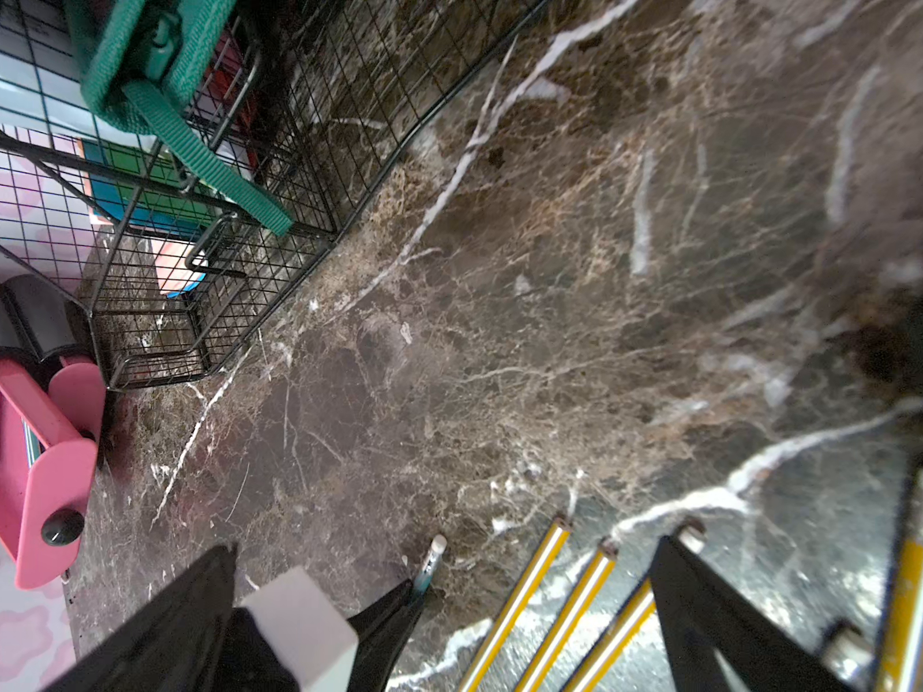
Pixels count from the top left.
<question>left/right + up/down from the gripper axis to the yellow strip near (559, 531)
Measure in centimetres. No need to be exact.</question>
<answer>5 cm to the right / 5 cm down</answer>
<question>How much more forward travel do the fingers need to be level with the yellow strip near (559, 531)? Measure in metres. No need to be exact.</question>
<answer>Approx. 0.06 m</answer>
